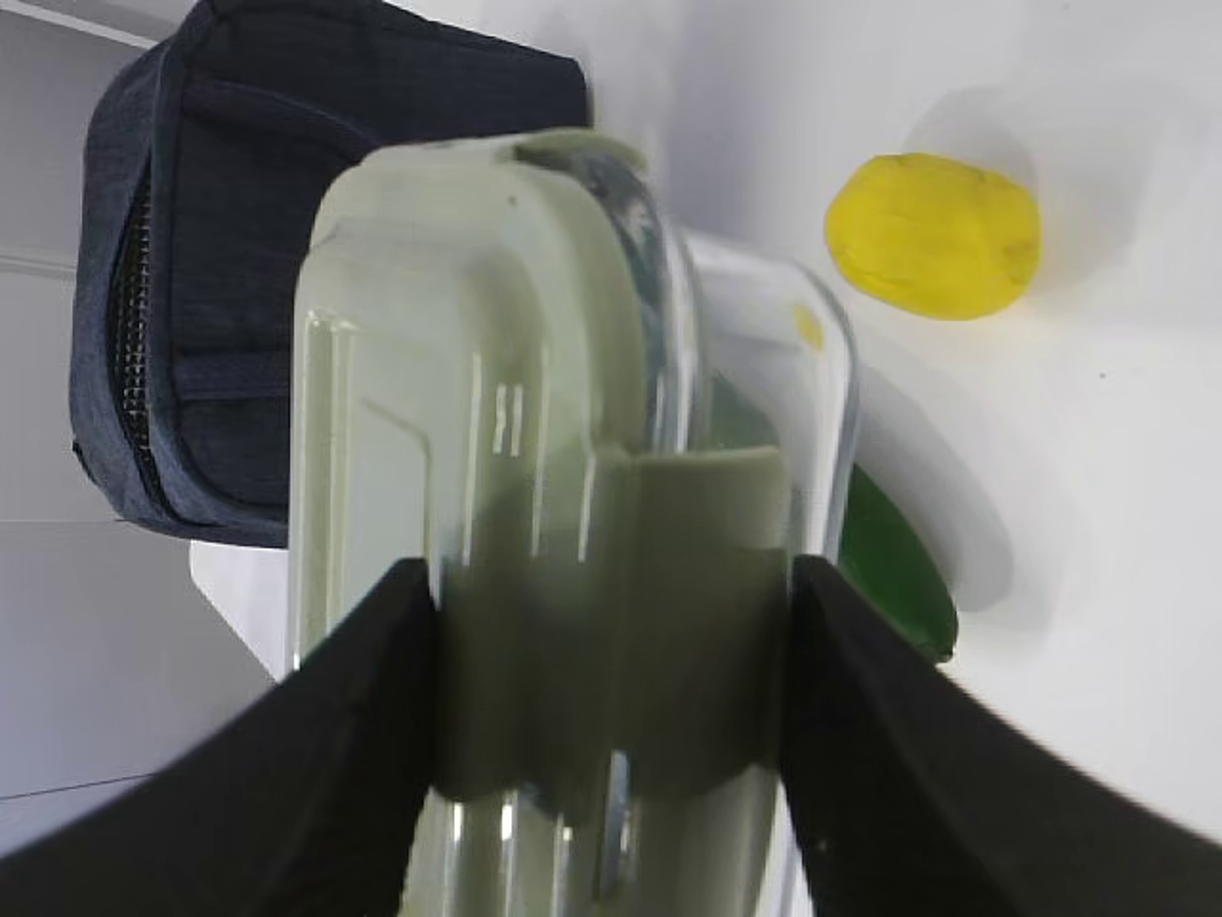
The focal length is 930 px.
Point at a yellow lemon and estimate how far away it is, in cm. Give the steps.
Position in the image: (930, 234)
Endpoints: (832, 206), (1035, 266)
Size in the image = sqrt((1035 - 832)^2 + (266 - 206)^2) = 212 px
Physical size: about 6.2 cm
Distance from the camera = focal length * physical size / size in the image = 930 * 6.2 / 212 = 27.2 cm
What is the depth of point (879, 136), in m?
0.335
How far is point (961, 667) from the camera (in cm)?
30.0
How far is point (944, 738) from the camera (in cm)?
7.8
